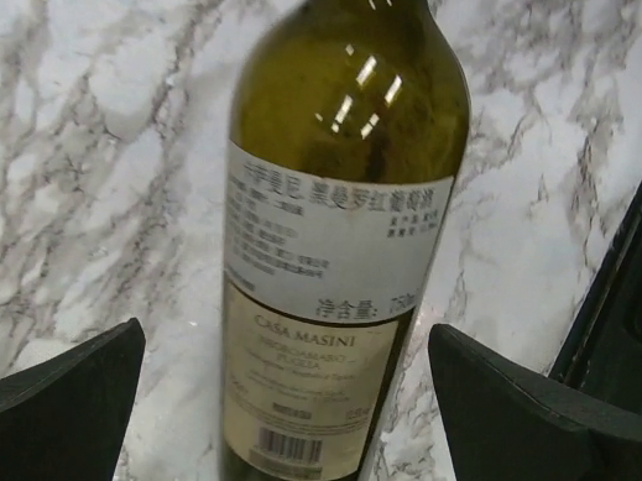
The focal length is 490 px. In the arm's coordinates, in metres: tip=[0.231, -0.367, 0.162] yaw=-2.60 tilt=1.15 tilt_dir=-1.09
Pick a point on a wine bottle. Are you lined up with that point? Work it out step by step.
Wine bottle: at (350, 108)
Where the gripper would land if it went straight down: (285, 335)
Error right in the image ≈ 0.012 m
Error up in the image ≈ 0.050 m
Image right, in the arm's axes = (cos(yaw), sin(yaw)) = (cos(-2.60), sin(-2.60)) = (-0.857, -0.516)
Image up, in the arm's axes = (-sin(yaw), cos(yaw)) = (0.516, -0.857)
Move = error right × image right + error up × image up = 0.012 × (-0.857, -0.516) + 0.050 × (0.516, -0.857) = (0.016, -0.049) m
New position = tip + move = (0.231, -0.367) + (0.016, -0.049) = (0.247, -0.416) m
Distance to move = √(0.016² + (-0.049)²) = 0.052 m
Lined up (within 0.02 m)? 0.052 ≥ 0.02, so no
